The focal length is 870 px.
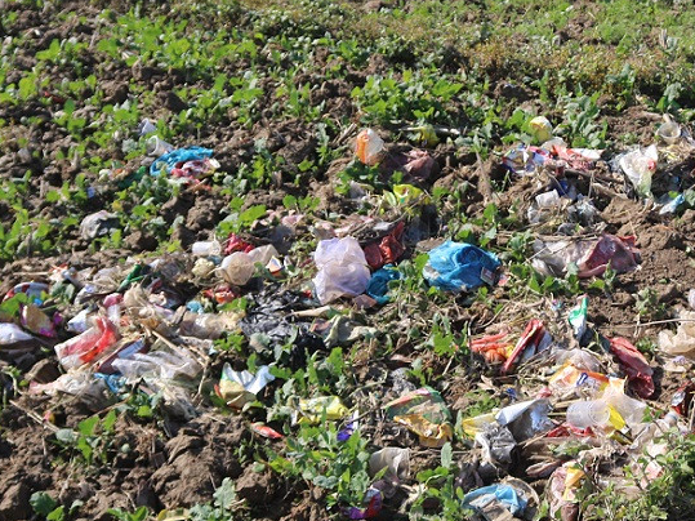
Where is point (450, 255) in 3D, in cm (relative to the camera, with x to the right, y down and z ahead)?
(65, -3, 542)

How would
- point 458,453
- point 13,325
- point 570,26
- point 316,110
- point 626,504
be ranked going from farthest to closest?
point 570,26, point 316,110, point 13,325, point 458,453, point 626,504

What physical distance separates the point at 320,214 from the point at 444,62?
8.71 ft

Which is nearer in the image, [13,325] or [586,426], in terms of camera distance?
[586,426]

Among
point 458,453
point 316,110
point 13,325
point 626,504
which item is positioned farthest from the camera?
point 316,110

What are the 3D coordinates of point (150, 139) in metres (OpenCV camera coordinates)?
(-1.59, -0.98, 7.05)

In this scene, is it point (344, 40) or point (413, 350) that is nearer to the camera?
point (413, 350)

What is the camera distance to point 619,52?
313 inches

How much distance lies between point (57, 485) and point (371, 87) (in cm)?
435

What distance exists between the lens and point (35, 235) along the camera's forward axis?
611 cm

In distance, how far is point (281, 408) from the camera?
4.58 metres

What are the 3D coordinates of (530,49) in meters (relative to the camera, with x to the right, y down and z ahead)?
(1.75, -2.02, 8.15)

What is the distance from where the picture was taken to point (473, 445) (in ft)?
14.1

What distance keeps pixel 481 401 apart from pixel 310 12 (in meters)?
5.97

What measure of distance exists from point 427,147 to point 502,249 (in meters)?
1.47

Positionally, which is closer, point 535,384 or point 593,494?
point 593,494

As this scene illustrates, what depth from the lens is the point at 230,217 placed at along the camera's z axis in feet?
20.0

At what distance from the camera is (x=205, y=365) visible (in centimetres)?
489

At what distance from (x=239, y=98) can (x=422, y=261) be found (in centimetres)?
291

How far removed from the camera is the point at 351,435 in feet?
14.1

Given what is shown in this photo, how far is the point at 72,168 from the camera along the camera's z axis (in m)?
7.00

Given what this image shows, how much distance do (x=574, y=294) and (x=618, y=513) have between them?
6.01 ft

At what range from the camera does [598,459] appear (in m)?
4.03
